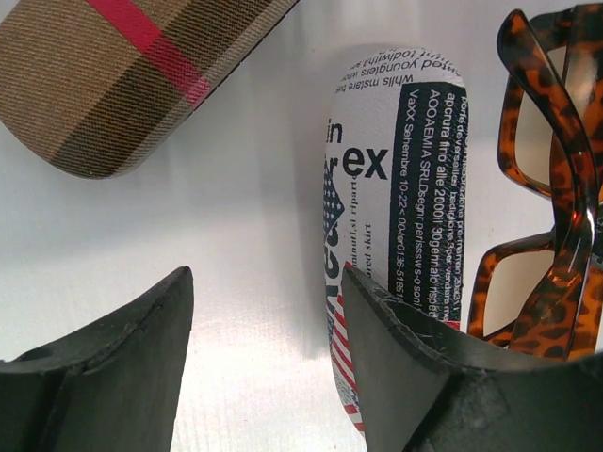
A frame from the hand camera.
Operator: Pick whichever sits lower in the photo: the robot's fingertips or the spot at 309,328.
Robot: The spot at 309,328.
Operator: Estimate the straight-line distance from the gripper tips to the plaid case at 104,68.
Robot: Approx. 8.8 centimetres.
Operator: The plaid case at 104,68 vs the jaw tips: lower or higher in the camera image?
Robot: Higher.
